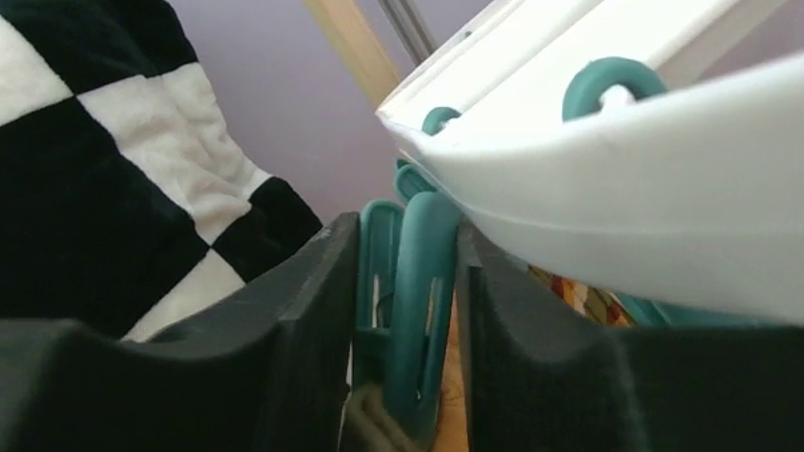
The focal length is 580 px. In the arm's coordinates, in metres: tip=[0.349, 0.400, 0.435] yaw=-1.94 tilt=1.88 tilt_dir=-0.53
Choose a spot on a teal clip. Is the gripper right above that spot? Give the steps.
Teal clip: at (430, 226)
Where the gripper would land: (407, 231)
Error right in the picture ≈ 0.010 m
Error up in the picture ≈ -0.009 m
Picture right, in the arm's axes = (cos(yaw), sin(yaw)) = (cos(-1.94), sin(-1.94)) = (-0.361, -0.933)
Picture up, in the arm's axes = (-sin(yaw), cos(yaw)) = (0.933, -0.361)
Move = error right × picture right + error up × picture up = 0.010 × (-0.361, -0.933) + (-0.009) × (0.933, -0.361) = (-0.012, -0.006) m
New position = tip + move = (0.349, 0.400) + (-0.012, -0.006) = (0.337, 0.394) m
Distance to move = √((-0.012)² + (-0.006)²) = 0.013 m
Lined up (within 0.02 m)? 0.013 < 0.02, so yes
